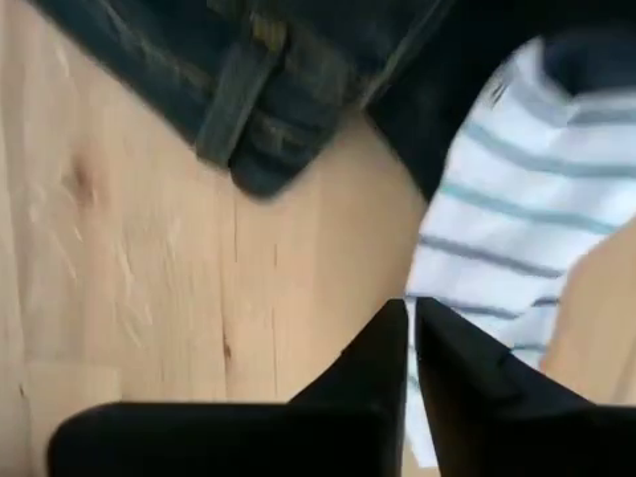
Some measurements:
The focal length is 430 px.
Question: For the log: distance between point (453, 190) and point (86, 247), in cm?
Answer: 17.8 cm

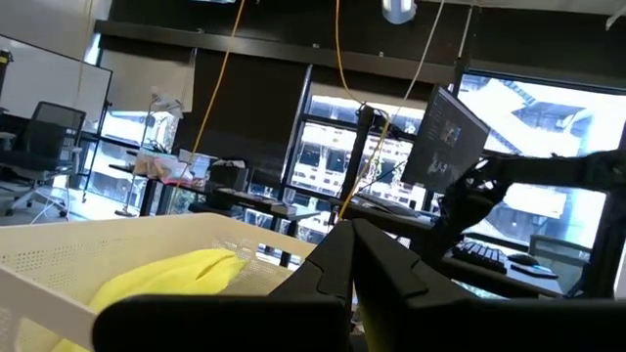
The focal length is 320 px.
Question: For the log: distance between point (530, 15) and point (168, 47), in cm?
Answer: 393.0 cm

